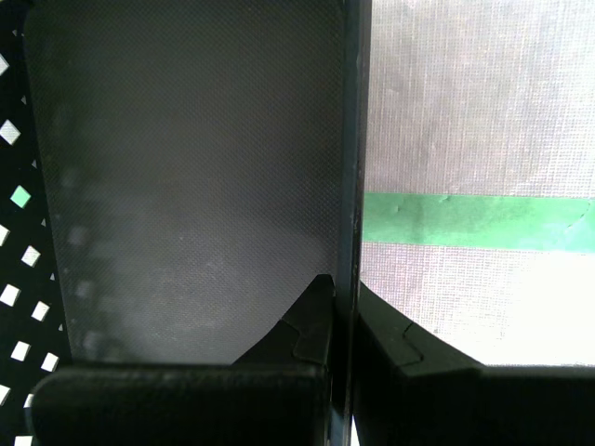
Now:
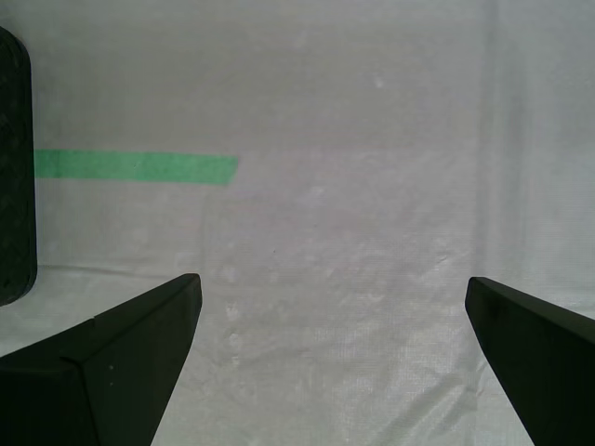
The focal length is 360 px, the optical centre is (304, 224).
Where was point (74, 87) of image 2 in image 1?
[457, 73]
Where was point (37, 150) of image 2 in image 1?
[380, 193]
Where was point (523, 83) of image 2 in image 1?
out of view
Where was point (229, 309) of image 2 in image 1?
out of view
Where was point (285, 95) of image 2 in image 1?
out of view
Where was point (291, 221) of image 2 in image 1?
out of view
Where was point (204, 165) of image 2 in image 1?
out of view
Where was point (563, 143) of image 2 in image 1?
out of view
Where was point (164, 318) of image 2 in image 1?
on the gripper
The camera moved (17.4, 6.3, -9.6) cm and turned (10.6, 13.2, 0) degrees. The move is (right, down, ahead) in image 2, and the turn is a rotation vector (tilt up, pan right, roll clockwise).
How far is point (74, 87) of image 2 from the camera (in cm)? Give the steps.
Same point in image 1: (457, 73)
Lens distortion: small
With the camera's turn undone = (457, 73) rotated by (-10.6, -13.2, 0) degrees = (361, 154)
Disparity in x = 361 − 74 = 287 px
Pixels from centre = 361 − 304 = 57 px
Depth = (focal length × move right − pixels from centre × move ahead) ÷ disparity = (360 × 17.4 − 57 × (-9.6)) ÷ 287 = (6264 − (-547.2)) ÷ 287 = 6811.2 ÷ 287 = 23.7 cm
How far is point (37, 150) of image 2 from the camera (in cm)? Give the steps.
Same point in image 1: (380, 193)
Lens distortion: small
With the camera's turn undone = (380, 193) rotated by (-10.6, -13.2, 0) degrees = (296, 260)
Disparity in x = 296 − 37 = 259 px
Pixels from centre = 296 − 304 = -8 px
Depth = (focal length × move right − pixels from centre × move ahead) ÷ disparity = (360 × 17.4 − (-8) × (-9.6)) ÷ 259 = (6264 − 76.8) ÷ 259 = 6187.2 ÷ 259 = 23.9 cm
